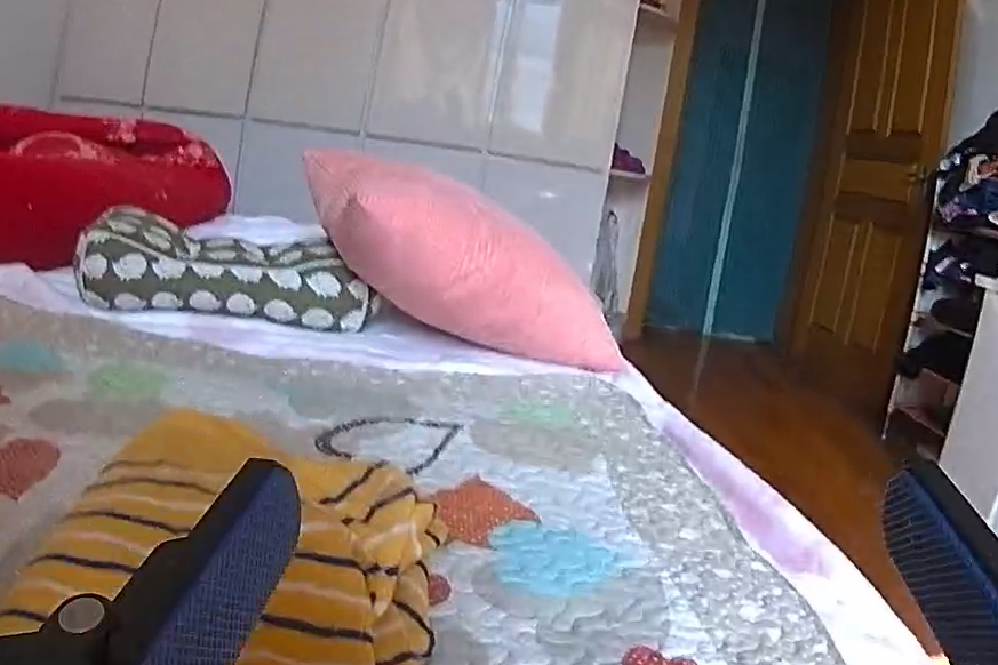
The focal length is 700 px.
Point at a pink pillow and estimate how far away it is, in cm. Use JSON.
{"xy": [431, 241], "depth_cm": 75.4}
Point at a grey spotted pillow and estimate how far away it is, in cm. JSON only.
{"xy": [138, 262], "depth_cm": 73.0}
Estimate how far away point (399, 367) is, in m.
0.774
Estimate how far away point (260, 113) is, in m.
2.161
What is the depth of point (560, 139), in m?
2.371
